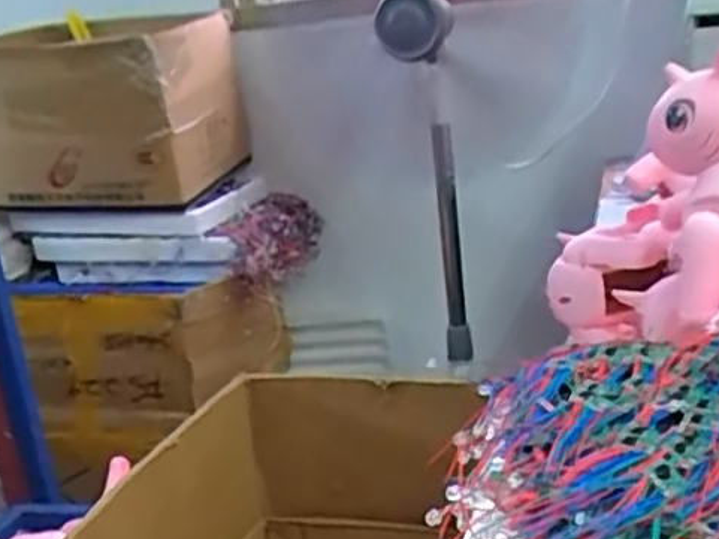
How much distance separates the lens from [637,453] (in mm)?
359

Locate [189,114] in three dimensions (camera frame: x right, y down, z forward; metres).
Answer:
(-0.262, -0.239, 1.433)

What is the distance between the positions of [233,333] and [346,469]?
687 mm

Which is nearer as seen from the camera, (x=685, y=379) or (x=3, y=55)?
(x=685, y=379)

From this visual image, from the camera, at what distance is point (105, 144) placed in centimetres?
143.1

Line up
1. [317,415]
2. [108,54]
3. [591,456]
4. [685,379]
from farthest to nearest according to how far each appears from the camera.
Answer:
[108,54], [317,415], [685,379], [591,456]

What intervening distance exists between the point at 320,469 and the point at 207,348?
25.62 inches

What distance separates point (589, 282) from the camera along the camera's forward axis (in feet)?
2.075

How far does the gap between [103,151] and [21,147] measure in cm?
13.8

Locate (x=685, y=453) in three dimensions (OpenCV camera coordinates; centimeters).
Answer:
(12.7, 7.1, 35.5)

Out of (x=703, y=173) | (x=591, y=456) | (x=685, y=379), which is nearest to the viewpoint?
(x=591, y=456)

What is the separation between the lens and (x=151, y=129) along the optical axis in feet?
4.604

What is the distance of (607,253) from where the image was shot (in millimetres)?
634

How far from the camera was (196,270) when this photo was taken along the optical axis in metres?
1.437

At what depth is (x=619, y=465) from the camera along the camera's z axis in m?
0.355

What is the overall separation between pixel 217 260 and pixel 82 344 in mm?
248

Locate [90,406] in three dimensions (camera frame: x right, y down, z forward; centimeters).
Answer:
(-42.0, 21.5, 144.7)

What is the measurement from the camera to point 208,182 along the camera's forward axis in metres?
1.500

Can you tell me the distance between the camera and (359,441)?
789 millimetres

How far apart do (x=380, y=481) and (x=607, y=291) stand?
27.5 centimetres

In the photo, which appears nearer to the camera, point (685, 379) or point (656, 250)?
point (685, 379)

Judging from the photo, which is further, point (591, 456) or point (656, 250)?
point (656, 250)

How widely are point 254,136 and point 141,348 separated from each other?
0.497 meters
